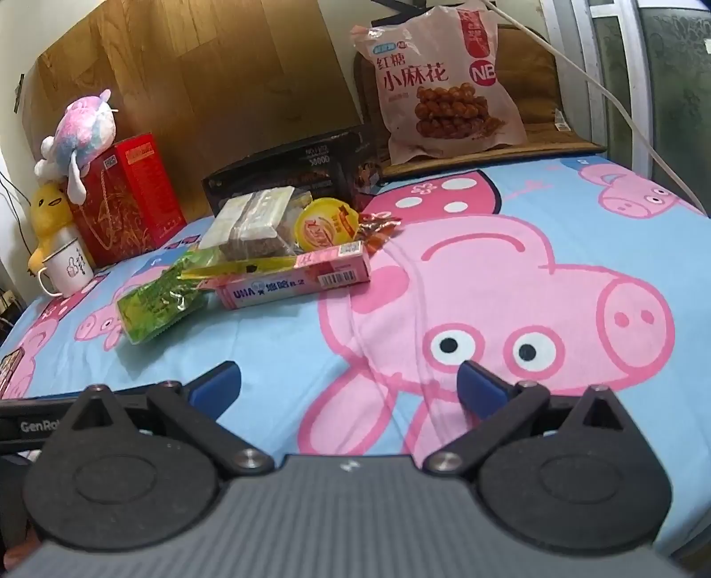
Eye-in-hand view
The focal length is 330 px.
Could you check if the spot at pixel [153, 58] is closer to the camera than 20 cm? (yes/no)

no

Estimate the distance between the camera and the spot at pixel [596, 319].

14.3 cm

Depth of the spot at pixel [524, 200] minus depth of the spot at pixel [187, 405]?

19.7 cm

